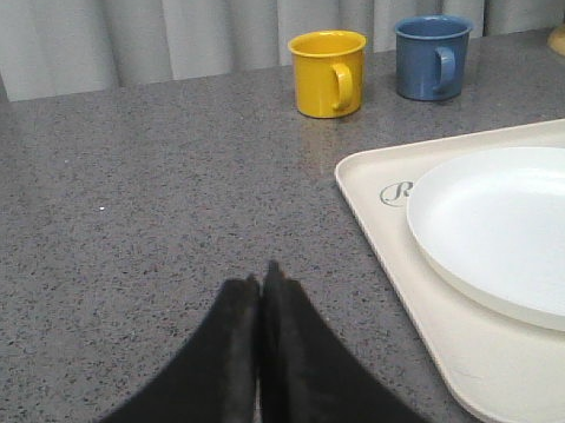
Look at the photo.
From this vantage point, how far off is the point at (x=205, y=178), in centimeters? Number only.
50.2
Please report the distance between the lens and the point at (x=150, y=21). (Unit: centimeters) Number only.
69.3
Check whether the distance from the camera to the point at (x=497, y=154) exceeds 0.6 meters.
No
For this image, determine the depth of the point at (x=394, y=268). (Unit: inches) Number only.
15.0
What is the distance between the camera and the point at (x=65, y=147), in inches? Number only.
22.7
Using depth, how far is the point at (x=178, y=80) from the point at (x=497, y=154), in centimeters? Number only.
41.6
